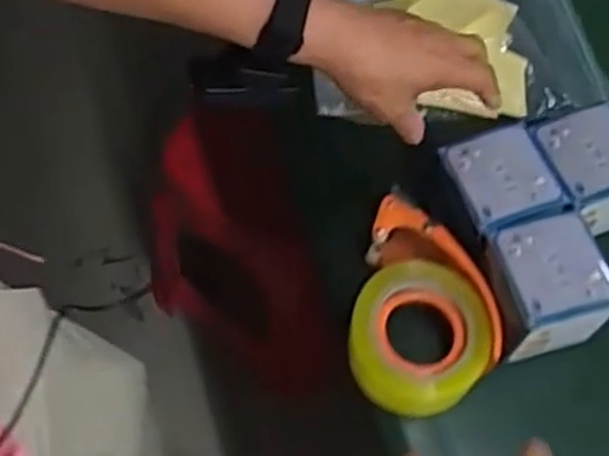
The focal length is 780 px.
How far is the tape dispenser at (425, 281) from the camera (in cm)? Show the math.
Edge pixels: (400, 194), (400, 416)
Physical span ≈ 17.9 cm
Span in pixels = 416 - 194 = 222 px
Depth = focal length × physical span / span in pixels = 780 × 17.9 / 222 = 62.9 cm
